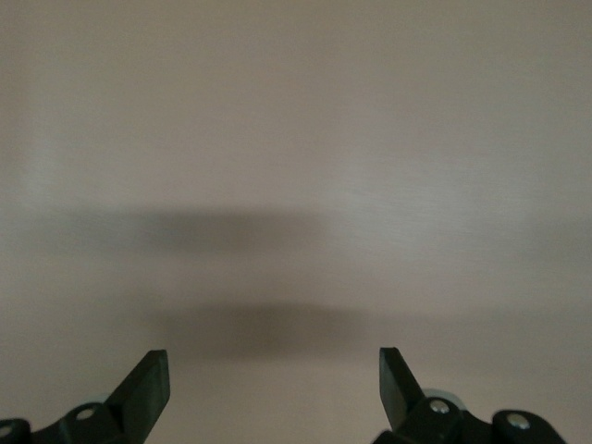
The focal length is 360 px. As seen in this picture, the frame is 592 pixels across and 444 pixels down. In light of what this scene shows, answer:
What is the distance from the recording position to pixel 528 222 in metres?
0.245

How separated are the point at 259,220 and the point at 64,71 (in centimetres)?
17.6

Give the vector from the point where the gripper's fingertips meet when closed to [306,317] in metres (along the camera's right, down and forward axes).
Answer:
(0.017, 0.006, 0.087)

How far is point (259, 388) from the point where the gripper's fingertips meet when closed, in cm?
10.7

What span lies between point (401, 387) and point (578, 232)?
0.687 ft

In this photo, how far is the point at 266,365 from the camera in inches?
9.92

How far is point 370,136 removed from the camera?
0.250 metres

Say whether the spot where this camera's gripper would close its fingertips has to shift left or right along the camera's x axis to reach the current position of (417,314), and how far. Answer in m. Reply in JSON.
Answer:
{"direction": "right", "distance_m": 0.094}

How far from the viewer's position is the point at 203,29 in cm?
25.3

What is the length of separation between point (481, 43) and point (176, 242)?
255 millimetres

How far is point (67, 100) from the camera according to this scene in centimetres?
25.8

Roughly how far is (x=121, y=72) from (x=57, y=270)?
14.9 cm

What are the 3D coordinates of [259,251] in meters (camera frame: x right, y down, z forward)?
(-0.027, 0.020, 0.253)

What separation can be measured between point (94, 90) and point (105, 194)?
75mm

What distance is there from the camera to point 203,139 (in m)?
0.254

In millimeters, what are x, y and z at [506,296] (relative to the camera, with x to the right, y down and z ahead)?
(144, 51, 246)

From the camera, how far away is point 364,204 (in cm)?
25.0

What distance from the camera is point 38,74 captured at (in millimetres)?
255

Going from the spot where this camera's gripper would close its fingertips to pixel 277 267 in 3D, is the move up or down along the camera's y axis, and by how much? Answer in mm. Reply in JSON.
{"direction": "up", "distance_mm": 29}

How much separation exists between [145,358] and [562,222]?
269mm

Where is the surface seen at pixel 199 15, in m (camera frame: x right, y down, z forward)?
(-0.071, -0.149, 0.253)

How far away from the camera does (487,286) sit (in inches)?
9.70
